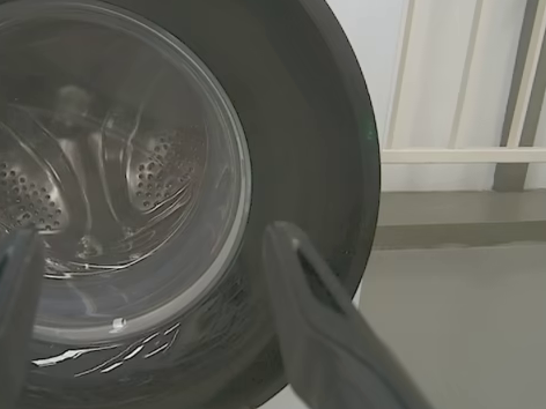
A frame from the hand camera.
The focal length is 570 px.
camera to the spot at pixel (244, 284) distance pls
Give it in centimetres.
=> ~53.1 centimetres.
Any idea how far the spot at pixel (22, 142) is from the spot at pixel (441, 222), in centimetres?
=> ~133.8 centimetres.
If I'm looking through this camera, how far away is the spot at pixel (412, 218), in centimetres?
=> ~163.3 centimetres.
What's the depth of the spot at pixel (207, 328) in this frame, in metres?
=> ~0.538 metres.
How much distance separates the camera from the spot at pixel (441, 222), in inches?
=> ~64.4 inches.
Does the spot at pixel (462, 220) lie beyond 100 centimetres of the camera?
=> Yes.
